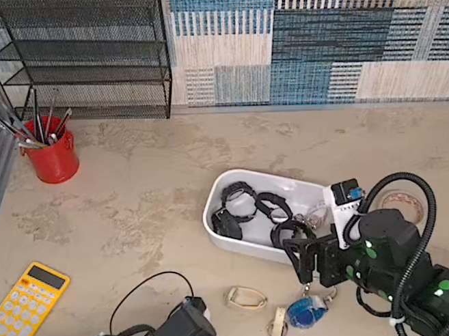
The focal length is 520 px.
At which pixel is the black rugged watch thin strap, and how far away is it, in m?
(239, 199), 1.068 m
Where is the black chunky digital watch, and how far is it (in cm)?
(224, 224), 96.2 cm
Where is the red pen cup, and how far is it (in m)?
(57, 162), 1.103 m
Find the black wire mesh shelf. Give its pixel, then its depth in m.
(80, 39), 1.121 m
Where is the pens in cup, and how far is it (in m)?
(35, 134), 1.068 m
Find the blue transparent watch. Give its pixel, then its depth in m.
(304, 312), 0.854 m
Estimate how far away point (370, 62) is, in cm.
118.8
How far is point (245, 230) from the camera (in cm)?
101.0
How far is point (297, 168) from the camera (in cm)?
112.4
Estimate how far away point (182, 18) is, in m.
1.083
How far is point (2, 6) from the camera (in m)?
1.027
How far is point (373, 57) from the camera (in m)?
1.171
